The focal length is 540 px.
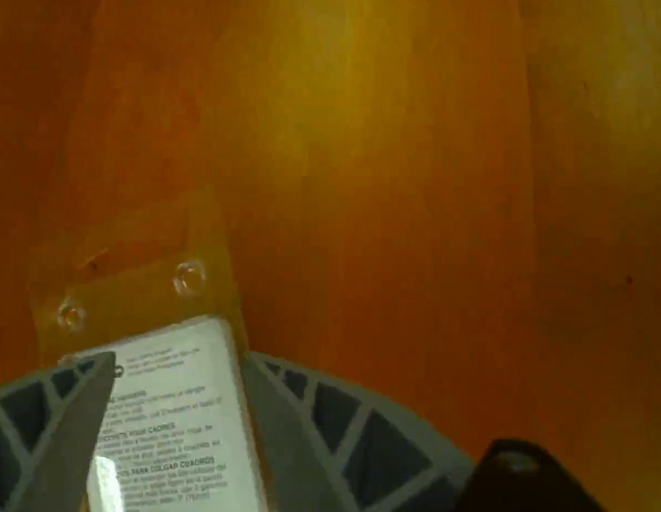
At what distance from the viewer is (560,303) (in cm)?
16.8

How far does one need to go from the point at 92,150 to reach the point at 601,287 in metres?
0.171

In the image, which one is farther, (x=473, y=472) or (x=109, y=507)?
(x=109, y=507)

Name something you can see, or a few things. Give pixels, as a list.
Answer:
- clear packet [187,504]

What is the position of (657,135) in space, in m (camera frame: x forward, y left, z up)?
(0.176, -0.105, 0.036)

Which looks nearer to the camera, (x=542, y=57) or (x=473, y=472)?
(x=473, y=472)

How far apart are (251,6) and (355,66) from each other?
46 millimetres

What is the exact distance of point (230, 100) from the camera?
182mm

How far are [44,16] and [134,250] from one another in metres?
0.112

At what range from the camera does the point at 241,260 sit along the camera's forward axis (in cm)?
17.1

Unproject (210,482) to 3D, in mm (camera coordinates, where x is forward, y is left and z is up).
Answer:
(143, 30, -62)

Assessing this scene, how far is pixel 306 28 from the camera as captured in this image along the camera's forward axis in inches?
7.32

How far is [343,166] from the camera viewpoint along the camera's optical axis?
0.578ft

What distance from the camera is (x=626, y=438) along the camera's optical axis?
161mm

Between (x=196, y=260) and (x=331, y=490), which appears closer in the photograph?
(x=331, y=490)

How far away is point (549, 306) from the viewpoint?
0.168m

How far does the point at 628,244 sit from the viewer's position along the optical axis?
0.559 feet
